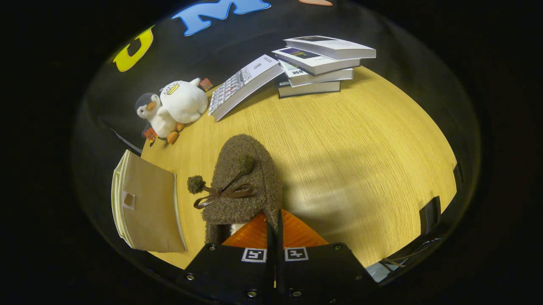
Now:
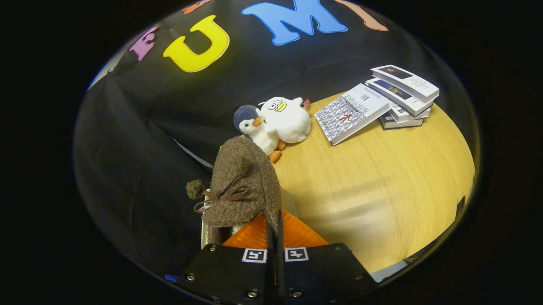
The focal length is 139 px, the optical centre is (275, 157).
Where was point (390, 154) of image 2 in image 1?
[276, 124]
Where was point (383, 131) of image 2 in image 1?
[277, 101]
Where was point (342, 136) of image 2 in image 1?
[221, 110]
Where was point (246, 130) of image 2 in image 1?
[142, 115]
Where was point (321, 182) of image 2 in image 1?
[197, 161]
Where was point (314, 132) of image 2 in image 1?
[207, 110]
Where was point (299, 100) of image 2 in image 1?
[197, 80]
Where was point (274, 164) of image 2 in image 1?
[171, 147]
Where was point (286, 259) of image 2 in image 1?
on the gripper
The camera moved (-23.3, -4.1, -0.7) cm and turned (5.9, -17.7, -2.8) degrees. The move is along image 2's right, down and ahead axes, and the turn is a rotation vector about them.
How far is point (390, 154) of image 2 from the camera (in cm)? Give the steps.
In image 1: (276, 124)
Lens distortion: too large to triangulate
Depth by eye: about 30.5 cm
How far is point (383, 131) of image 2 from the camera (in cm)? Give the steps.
In image 1: (277, 101)
Lens distortion: too large to triangulate
Depth by eye: about 34.5 cm
